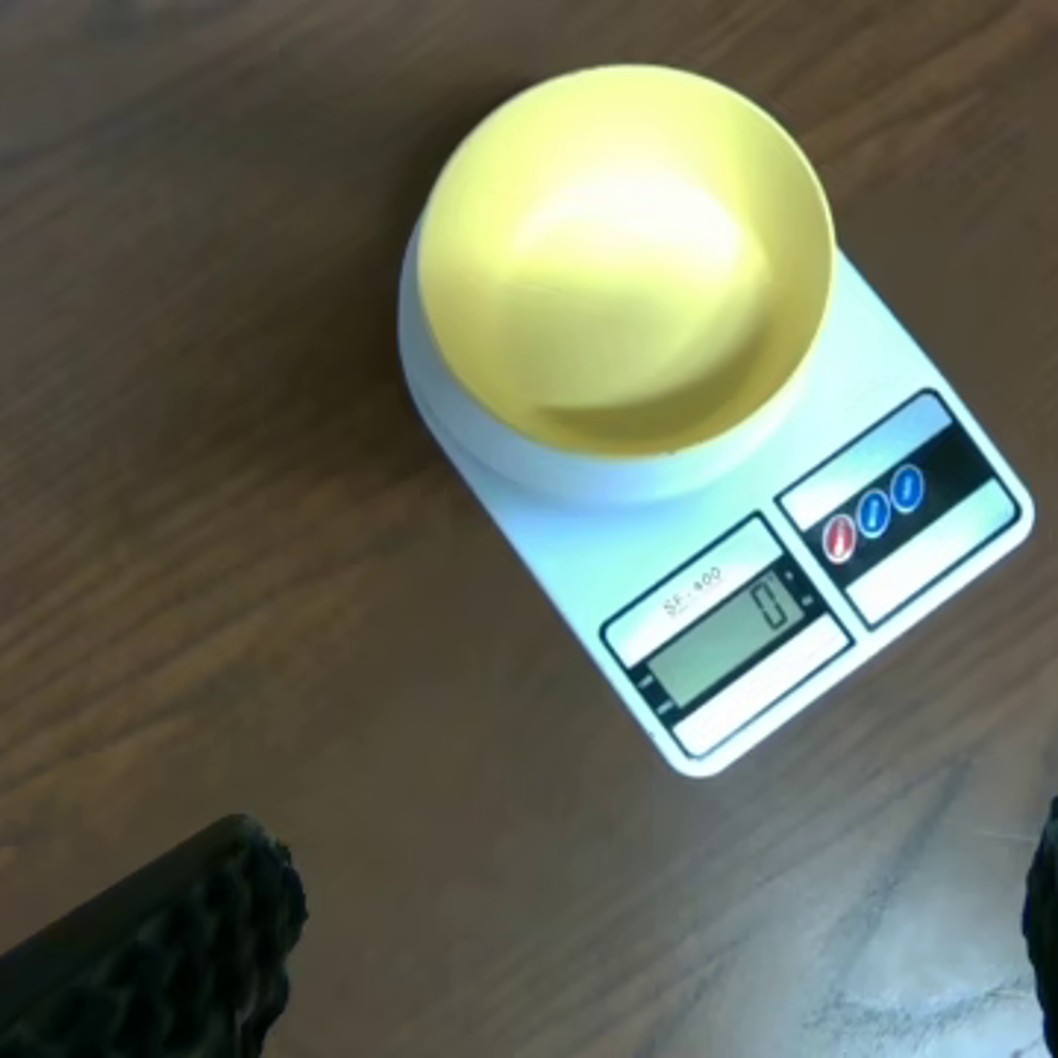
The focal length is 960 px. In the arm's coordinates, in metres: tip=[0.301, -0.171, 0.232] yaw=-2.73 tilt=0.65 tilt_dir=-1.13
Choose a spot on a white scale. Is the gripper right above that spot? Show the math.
White scale: at (936, 568)
Spot straight below the gripper: (673, 766)
Offset right in the picture ≈ 0.087 m
Offset up in the picture ≈ 0.065 m
Picture right, in the arm's axes = (cos(yaw), sin(yaw)) = (cos(-2.73), sin(-2.73)) = (-0.916, -0.400)
Picture up, in the arm's axes = (-sin(yaw), cos(yaw)) = (0.400, -0.916)
Move = offset right × picture right + offset up × picture up = 0.087 × (-0.916, -0.400) + 0.065 × (0.400, -0.916) = (-0.054, -0.094) m
New position = tip + move = (0.301, -0.171) + (-0.054, -0.094) = (0.247, -0.265) m
Length of the move = √((-0.054)² + (-0.094)²) = 0.108 m
Lined up (within 0.02 m)? 0.108 ≥ 0.02, so no
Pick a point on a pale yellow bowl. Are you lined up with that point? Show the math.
Pale yellow bowl: at (630, 251)
Spot straight below the gripper: (673, 766)
Offset right in the picture ≈ -0.016 m
Offset up in the picture ≈ 0.166 m
Picture right, in the arm's axes = (cos(yaw), sin(yaw)) = (cos(-2.73), sin(-2.73)) = (-0.916, -0.400)
Picture up, in the arm's axes = (-sin(yaw), cos(yaw)) = (0.400, -0.916)
Move = offset right × picture right + offset up × picture up = -0.016 × (-0.916, -0.400) + 0.166 × (0.400, -0.916) = (0.081, -0.146) m
New position = tip + move = (0.301, -0.171) + (0.081, -0.146) = (0.382, -0.317) m
Length of the move = √(0.081² + (-0.146)²) = 0.167 m
Lined up (within 0.02 m)? 0.167 ≥ 0.02, so no
